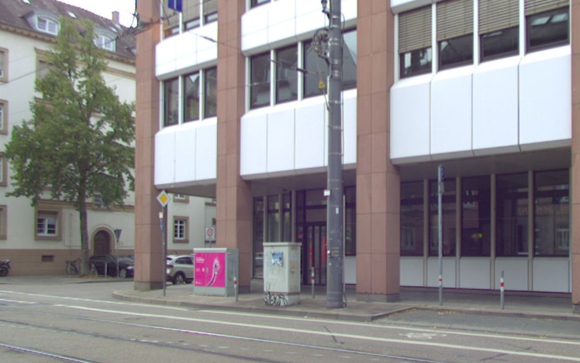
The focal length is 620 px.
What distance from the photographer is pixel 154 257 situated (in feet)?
78.6

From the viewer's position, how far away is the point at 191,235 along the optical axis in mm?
51197

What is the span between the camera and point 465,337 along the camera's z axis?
36.9ft

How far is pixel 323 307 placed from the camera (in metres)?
16.1

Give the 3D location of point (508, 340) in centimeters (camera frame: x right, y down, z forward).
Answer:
(389, 274, 1061)

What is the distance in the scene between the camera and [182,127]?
23.7 meters

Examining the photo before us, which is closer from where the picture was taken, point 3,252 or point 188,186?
point 188,186

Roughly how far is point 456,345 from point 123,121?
3226cm

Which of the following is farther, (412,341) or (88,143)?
(88,143)

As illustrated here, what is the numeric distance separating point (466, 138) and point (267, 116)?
7.19 metres

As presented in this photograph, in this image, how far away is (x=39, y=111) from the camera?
125 feet

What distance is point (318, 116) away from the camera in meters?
18.8

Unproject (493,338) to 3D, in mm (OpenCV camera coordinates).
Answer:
(3765, 2807, 11059)

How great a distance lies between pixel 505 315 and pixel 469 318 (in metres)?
0.80

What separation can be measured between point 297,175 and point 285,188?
13.3 feet

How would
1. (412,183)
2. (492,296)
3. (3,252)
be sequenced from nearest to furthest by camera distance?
(492,296) → (412,183) → (3,252)

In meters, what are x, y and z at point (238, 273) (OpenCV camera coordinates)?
(-1.67, 2.91, 20.31)

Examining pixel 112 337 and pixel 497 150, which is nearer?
pixel 112 337

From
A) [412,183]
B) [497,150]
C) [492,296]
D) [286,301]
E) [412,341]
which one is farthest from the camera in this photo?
[412,183]

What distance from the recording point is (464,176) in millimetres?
19280

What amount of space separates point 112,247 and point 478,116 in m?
34.7

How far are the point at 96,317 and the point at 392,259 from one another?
767cm

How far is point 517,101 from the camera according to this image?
14.5 meters
